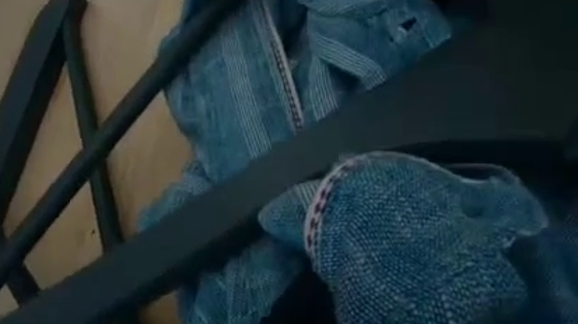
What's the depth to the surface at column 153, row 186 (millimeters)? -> 224 mm.
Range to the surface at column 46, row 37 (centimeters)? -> 27.9 cm.
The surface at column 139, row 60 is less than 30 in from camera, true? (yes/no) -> Yes.
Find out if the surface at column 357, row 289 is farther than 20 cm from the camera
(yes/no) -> No.
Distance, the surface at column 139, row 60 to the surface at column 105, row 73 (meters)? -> 0.021 m.
